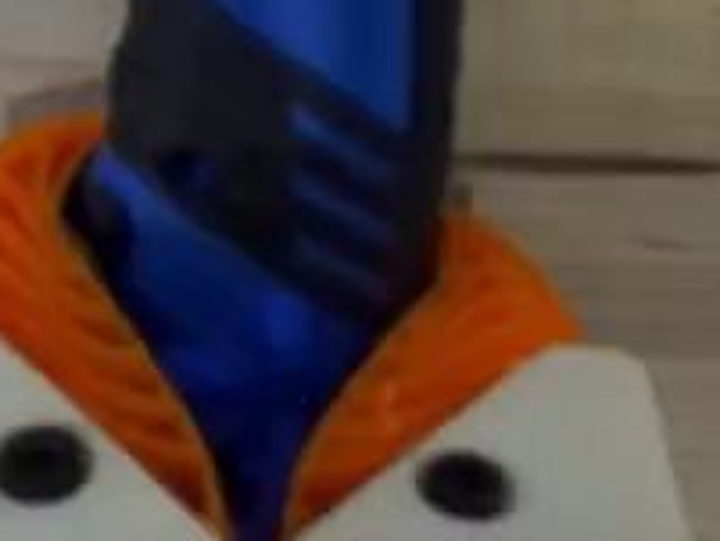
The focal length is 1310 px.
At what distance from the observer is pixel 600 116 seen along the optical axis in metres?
0.205

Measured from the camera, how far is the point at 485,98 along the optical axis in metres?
0.202

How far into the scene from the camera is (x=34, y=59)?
0.630ft

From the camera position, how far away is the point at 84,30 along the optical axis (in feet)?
0.625

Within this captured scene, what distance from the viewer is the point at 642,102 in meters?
0.205

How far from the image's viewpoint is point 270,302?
0.170 metres
